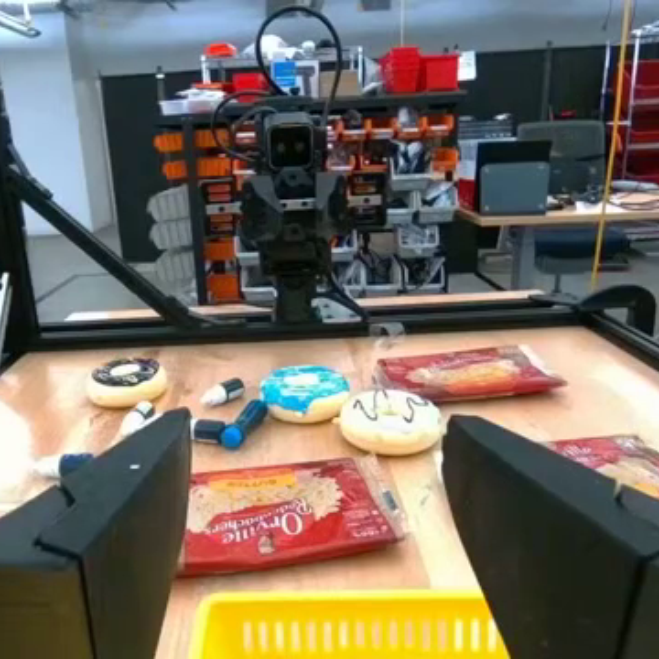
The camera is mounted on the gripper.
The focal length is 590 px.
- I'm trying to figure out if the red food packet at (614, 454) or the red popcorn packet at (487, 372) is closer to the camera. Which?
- Between the red food packet at (614, 454) and the red popcorn packet at (487, 372), the one more in the foreground is the red food packet.
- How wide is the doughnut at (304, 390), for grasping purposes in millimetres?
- To grasp the doughnut at (304, 390), the gripper must open about 79 mm.
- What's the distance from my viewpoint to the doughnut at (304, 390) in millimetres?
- In this image, the depth of the doughnut at (304, 390) is roughly 542 mm.
